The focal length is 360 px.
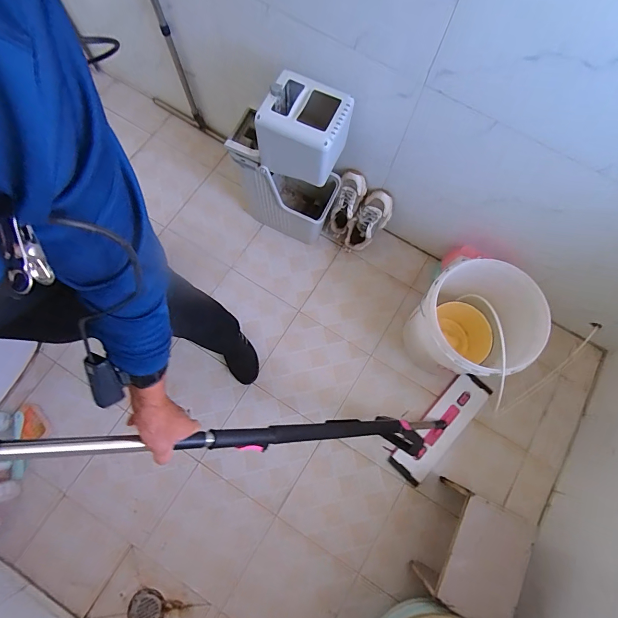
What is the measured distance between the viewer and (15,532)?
43.54 inches

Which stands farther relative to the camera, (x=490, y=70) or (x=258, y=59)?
(x=258, y=59)

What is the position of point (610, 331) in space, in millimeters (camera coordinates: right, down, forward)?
(1006, 75, 1210)

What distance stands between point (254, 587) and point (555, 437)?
1.103 meters

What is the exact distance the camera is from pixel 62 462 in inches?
45.53

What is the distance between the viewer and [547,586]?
3.462ft

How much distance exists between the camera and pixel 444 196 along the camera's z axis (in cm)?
106.9

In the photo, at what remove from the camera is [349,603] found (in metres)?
1.090

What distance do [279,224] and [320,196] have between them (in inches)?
7.91

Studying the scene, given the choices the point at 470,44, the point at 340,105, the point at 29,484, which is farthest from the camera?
the point at 29,484

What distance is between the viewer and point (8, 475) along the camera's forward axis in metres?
1.123

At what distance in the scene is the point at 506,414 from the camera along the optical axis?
1238 mm

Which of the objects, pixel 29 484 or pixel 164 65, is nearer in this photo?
pixel 29 484

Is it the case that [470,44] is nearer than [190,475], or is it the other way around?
[470,44]

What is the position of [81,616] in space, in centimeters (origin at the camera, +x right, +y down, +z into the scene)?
(-67.4, 90.9, 107.2)

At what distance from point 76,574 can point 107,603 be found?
130 mm

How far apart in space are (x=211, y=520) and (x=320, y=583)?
387 millimetres

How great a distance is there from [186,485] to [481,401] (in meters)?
1.027

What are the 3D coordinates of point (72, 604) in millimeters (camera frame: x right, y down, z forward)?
(-703, 878, 1075)

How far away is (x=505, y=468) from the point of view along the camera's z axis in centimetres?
118.7

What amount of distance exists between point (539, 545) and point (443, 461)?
1.232 ft

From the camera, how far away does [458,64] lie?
2.409ft

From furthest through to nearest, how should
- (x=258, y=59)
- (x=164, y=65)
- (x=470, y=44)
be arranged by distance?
(x=164, y=65), (x=258, y=59), (x=470, y=44)
